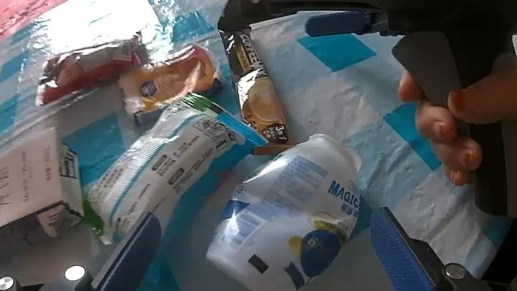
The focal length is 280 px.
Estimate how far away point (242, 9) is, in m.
0.146
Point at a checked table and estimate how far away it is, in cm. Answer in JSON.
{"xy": [361, 94], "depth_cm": 20.7}
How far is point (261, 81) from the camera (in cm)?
19.5
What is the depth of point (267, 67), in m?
0.225
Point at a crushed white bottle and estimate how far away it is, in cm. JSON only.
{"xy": [292, 218], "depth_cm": 11.8}
